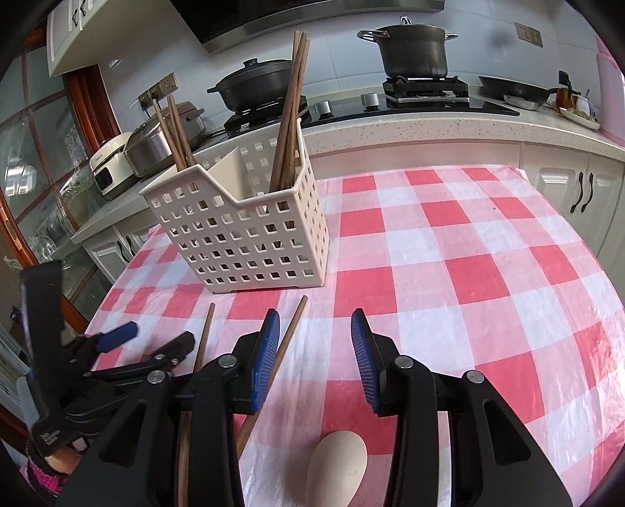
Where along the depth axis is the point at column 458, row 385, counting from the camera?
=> 0.068 m
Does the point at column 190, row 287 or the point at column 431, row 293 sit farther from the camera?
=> the point at column 190, row 287
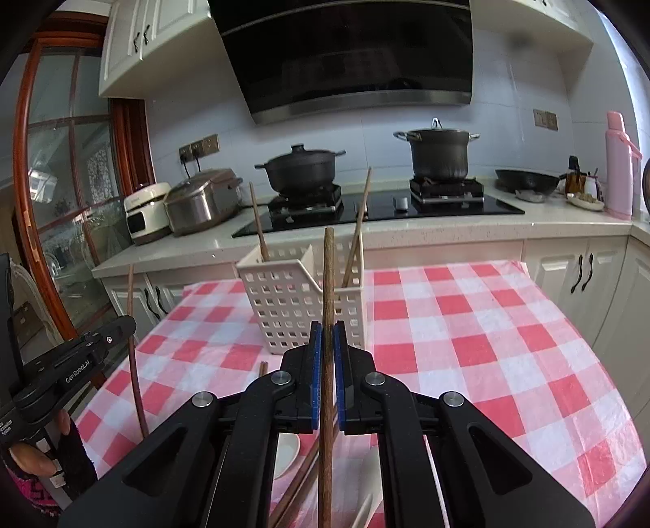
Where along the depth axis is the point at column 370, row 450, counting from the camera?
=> 0.191 m
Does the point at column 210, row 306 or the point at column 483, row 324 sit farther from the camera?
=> the point at column 210, row 306
